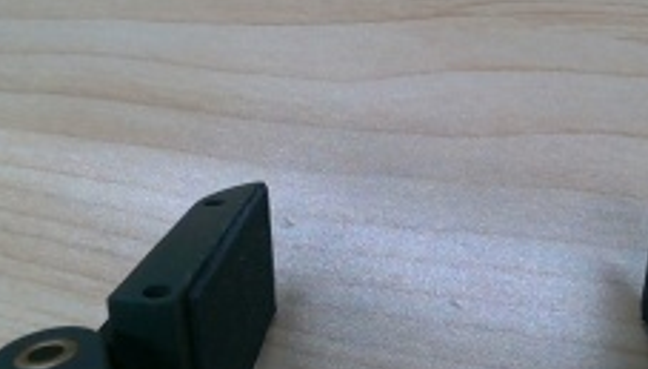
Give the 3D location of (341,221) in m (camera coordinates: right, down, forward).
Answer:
(0.003, 0.007, 0.114)

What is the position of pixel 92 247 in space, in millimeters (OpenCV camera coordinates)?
(-41, 11, 117)

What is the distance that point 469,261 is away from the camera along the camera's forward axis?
0.106 meters

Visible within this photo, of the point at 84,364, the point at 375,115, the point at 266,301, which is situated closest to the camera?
the point at 84,364

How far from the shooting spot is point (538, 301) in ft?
0.331

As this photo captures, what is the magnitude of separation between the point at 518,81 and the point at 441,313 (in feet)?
0.174

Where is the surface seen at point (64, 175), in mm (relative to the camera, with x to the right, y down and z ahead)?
(-49, -1, 126)

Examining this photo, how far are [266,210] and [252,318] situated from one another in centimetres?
1.6

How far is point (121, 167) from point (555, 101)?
0.086 m

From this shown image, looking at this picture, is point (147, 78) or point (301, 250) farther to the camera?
point (147, 78)

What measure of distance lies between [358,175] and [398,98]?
0.020 metres

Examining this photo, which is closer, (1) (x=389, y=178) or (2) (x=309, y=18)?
(1) (x=389, y=178)

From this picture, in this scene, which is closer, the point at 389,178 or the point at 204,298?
the point at 204,298

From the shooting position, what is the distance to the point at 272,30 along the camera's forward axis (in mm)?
140

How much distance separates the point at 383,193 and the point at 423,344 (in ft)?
0.097

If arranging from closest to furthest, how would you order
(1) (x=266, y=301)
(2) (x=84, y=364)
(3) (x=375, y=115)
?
(2) (x=84, y=364) < (1) (x=266, y=301) < (3) (x=375, y=115)

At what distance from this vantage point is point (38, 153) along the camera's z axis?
0.130 m

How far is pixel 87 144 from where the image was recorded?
129 mm

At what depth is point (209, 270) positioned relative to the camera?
0.069m

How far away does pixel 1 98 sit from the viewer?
138 millimetres

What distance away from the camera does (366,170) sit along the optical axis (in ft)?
0.389

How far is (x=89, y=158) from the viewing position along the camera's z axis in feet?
0.418

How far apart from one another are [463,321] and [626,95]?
6.0 centimetres
